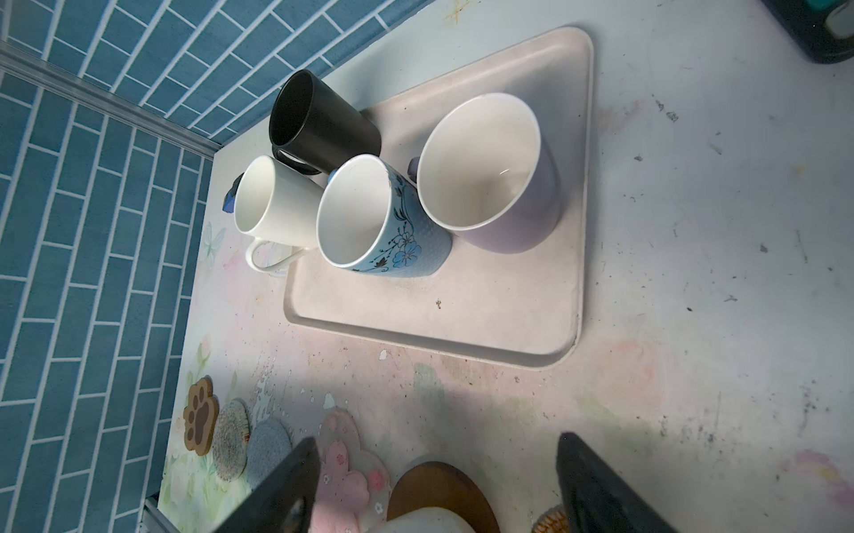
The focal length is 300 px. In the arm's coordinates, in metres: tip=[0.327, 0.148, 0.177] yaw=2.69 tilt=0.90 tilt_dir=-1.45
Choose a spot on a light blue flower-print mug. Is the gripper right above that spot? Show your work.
Light blue flower-print mug: pixel (392, 241)
Spot straight below the gripper: (555, 397)
Gap right in the image ≈ -0.079 m
Gap up in the image ≈ 0.103 m
Image right, in the arm's axes = (cos(yaw), sin(yaw)) = (cos(2.69), sin(2.69)) = (-0.900, 0.436)
Image up, in the arm's axes = (-sin(yaw), cos(yaw)) = (-0.436, -0.900)
Move = gap right × image right + gap up × image up = -0.079 × (-0.900, 0.436) + 0.103 × (-0.436, -0.900) = (0.026, -0.127) m
Target = tip + move = (0.327, 0.148) + (0.026, -0.127) = (0.353, 0.021) m
Distance to move = √(0.026² + (-0.127)²) = 0.130 m
Lined up (within 0.02 m)? 0.130 ≥ 0.02, so no
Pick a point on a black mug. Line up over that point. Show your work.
Black mug: pixel (321, 132)
Spot straight below the gripper: (555, 397)
Gap right in the image ≈ -0.189 m
Gap up in the image ≈ 0.243 m
Image right, in the arm's axes = (cos(yaw), sin(yaw)) = (cos(2.69), sin(2.69)) = (-0.900, 0.436)
Image up, in the arm's axes = (-sin(yaw), cos(yaw)) = (-0.436, -0.900)
Move = gap right × image right + gap up × image up = -0.189 × (-0.900, 0.436) + 0.243 × (-0.436, -0.900) = (0.064, -0.301) m
Target = tip + move = (0.327, 0.148) + (0.064, -0.301) = (0.391, -0.153) m
Distance to move = √(0.064² + (-0.301)²) = 0.308 m
Lined up before moving (within 0.02 m)? 0.308 ≥ 0.02, so no
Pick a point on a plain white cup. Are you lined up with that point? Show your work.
Plain white cup: pixel (277, 200)
Spot straight below the gripper: (555, 397)
Gap right in the image ≈ -0.226 m
Gap up in the image ≈ 0.172 m
Image right, in the arm's axes = (cos(yaw), sin(yaw)) = (cos(2.69), sin(2.69)) = (-0.900, 0.436)
Image up, in the arm's axes = (-sin(yaw), cos(yaw)) = (-0.436, -0.900)
Move = gap right × image right + gap up × image up = -0.226 × (-0.900, 0.436) + 0.172 × (-0.436, -0.900) = (0.128, -0.253) m
Target = tip + move = (0.327, 0.148) + (0.128, -0.253) = (0.455, -0.105) m
Distance to move = √(0.128² + (-0.253)²) = 0.284 m
Lined up (within 0.02 m)? 0.284 ≥ 0.02, so no
